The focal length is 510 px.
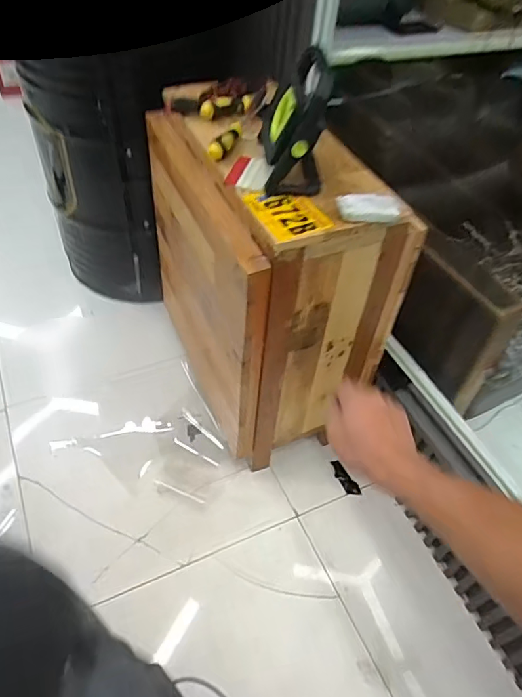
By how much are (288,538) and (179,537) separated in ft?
0.854

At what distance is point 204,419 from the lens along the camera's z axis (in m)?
1.447

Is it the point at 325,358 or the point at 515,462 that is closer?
the point at 325,358

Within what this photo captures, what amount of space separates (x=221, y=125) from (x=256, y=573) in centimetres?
99.2

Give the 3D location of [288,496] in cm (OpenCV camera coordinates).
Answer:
(7.2, 38.3, 132.0)

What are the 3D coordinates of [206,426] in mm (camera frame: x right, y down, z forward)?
(-153, 217, 1420)

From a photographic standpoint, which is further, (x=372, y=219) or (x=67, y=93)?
(x=67, y=93)

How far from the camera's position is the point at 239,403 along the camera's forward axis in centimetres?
109.6

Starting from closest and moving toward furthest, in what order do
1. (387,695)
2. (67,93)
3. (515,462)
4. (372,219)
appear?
(372,219) → (387,695) → (67,93) → (515,462)

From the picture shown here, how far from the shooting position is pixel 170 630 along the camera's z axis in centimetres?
111.3

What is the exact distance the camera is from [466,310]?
1167mm

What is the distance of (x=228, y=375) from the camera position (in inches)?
43.52

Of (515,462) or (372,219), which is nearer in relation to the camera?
(372,219)

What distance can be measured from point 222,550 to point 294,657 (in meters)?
0.270

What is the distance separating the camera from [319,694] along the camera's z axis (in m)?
1.032

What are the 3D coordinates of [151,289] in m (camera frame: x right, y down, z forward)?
(-0.344, -0.186, 1.597)

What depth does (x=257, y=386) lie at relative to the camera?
3.523 feet

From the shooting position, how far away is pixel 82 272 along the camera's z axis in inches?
67.19

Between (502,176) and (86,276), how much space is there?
1270 millimetres

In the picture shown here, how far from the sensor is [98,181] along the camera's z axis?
4.613ft

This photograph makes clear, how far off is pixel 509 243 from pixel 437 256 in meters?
0.585

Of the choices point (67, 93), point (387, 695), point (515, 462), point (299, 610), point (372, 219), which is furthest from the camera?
point (515, 462)

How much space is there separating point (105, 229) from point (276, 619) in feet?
3.806
